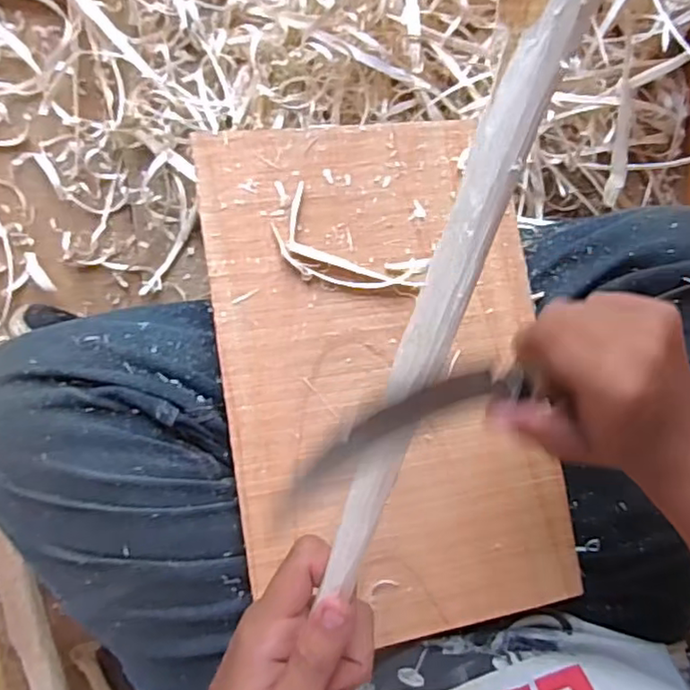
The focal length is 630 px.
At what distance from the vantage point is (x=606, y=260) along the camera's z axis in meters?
0.40

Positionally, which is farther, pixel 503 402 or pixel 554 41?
pixel 503 402

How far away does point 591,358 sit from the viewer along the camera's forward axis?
25.8cm

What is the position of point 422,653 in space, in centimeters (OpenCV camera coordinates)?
(5.0, 19.4, 38.2)

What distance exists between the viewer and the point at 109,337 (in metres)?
0.41

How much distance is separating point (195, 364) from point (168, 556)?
4.62 inches

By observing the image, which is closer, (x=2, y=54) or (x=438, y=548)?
(x=438, y=548)

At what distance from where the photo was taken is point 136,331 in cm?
41.5

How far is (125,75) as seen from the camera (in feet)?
1.89

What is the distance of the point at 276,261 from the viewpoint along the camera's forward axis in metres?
0.40

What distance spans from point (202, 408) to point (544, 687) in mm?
262

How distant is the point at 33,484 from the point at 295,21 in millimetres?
396

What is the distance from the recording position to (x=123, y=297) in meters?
0.60

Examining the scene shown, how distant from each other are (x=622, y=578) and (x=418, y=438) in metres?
0.19

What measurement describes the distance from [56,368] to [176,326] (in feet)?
0.24

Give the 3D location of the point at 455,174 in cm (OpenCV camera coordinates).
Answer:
(7.6, -11.3, 41.9)

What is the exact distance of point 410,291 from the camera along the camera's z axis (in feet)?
1.32

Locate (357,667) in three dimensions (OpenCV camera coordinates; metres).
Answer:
(0.007, 0.149, 0.284)

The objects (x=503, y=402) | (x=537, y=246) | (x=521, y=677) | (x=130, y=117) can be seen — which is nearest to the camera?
(x=503, y=402)

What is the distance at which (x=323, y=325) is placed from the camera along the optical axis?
0.40 metres

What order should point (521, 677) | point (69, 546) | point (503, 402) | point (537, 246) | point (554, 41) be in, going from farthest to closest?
point (537, 246) → point (69, 546) → point (521, 677) → point (503, 402) → point (554, 41)

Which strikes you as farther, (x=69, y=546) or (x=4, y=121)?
(x=4, y=121)

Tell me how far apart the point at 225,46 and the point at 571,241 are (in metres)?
0.34
